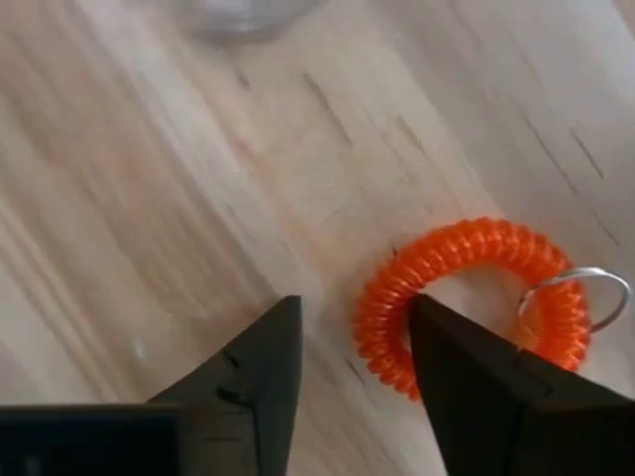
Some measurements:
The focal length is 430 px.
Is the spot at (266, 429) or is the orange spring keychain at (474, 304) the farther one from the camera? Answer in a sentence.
Ranking the spot at (266, 429) and the orange spring keychain at (474, 304) by depth, the farther comes out as the orange spring keychain at (474, 304).

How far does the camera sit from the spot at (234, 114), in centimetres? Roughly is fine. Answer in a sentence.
The camera is separated from the spot at (234, 114) by 10 centimetres.

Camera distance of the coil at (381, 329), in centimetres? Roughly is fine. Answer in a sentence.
Measured from the camera, the coil at (381, 329) is 10 centimetres away.

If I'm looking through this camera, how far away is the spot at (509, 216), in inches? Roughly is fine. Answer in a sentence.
In camera coordinates, the spot at (509, 216) has a depth of 4 inches.

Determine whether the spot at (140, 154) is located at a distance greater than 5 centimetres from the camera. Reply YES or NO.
YES

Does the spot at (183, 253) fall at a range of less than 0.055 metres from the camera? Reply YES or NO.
NO

